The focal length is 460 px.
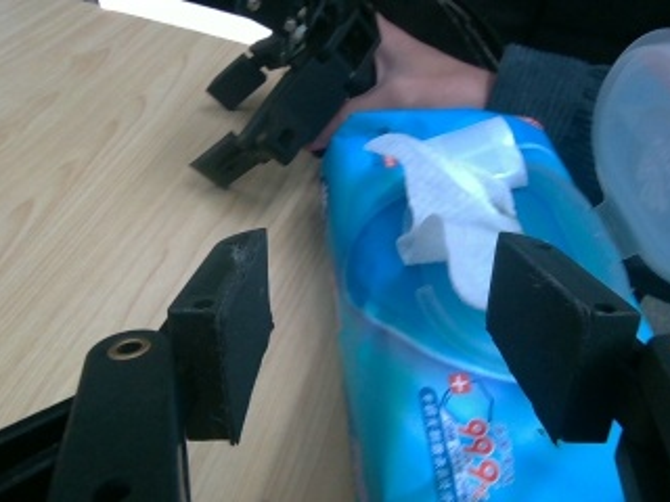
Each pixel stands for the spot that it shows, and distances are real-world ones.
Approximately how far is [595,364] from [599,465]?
94 millimetres

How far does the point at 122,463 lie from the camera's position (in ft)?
0.164

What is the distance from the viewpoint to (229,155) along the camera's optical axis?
26.3 cm

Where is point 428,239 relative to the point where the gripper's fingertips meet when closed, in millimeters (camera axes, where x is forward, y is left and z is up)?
(55, -24, 12)

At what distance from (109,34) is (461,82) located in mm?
312

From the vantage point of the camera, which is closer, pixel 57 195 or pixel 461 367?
pixel 461 367

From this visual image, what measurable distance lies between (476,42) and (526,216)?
0.151 m

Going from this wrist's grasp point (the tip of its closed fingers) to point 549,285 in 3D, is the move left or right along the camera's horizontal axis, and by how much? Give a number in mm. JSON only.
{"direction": "right", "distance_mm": 27}

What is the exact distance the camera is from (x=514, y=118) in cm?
22.6

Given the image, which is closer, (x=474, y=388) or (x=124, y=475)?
(x=124, y=475)

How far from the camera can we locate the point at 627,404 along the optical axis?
0.071 m

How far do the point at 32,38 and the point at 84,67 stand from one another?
0.066 meters

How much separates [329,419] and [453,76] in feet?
0.641

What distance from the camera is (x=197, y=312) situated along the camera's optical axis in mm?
71

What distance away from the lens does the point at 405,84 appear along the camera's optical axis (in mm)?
249

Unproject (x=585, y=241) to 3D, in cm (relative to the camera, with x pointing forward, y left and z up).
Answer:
(18.1, -10.0, 0.4)

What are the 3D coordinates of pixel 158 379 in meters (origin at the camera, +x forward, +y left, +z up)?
(0.063, 0.024, -0.018)

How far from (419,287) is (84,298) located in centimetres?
17.4

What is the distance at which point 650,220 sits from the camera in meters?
0.157

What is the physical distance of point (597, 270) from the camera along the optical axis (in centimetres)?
17.3

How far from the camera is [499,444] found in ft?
0.466

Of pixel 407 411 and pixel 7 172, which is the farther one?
pixel 7 172

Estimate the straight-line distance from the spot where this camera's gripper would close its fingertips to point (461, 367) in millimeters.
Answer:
63

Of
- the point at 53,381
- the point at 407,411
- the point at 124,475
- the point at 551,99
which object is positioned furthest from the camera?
the point at 551,99

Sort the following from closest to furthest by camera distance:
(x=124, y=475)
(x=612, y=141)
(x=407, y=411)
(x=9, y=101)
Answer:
(x=124, y=475) < (x=407, y=411) < (x=612, y=141) < (x=9, y=101)

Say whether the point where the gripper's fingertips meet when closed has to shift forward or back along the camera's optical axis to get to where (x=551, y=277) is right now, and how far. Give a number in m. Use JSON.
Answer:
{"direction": "back", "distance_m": 0.033}

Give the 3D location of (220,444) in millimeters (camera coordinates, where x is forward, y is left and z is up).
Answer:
(198, 50, -85)
